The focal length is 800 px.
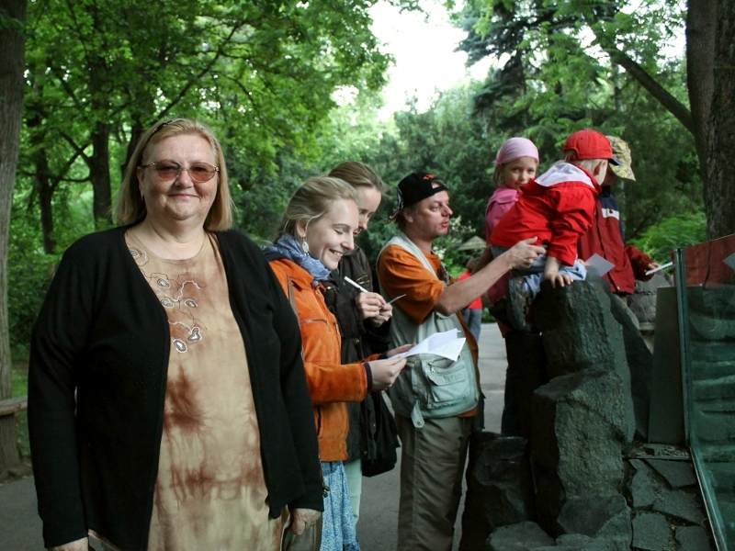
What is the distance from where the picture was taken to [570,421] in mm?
3477

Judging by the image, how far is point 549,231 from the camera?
12.3ft

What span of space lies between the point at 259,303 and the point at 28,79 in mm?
12544

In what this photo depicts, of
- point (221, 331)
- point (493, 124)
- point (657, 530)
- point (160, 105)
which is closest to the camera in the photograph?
point (221, 331)

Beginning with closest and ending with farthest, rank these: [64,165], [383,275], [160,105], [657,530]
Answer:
[657,530] < [383,275] < [160,105] < [64,165]

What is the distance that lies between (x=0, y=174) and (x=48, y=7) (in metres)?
4.58

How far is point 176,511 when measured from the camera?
218cm

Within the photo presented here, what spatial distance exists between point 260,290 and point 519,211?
176 centimetres

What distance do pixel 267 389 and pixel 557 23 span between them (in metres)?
15.7

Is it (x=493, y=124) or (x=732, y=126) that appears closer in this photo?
(x=732, y=126)

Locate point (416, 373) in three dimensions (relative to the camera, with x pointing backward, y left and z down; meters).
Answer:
(-3.77, -0.23, 0.46)

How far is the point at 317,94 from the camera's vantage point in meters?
13.4

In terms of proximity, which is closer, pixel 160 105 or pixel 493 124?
pixel 160 105

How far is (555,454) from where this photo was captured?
3500mm

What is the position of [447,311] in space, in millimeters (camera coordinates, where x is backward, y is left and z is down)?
(-3754, -378, 171)

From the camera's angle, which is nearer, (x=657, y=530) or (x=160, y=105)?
(x=657, y=530)

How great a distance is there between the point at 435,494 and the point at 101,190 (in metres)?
12.6

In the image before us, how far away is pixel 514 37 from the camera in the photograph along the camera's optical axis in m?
21.8

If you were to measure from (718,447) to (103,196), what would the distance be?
13535mm

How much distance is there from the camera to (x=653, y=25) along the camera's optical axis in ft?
35.3

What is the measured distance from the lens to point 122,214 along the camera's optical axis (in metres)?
2.47

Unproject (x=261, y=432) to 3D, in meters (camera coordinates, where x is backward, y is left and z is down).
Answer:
(-2.31, 0.31, 0.46)

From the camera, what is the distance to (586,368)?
368cm
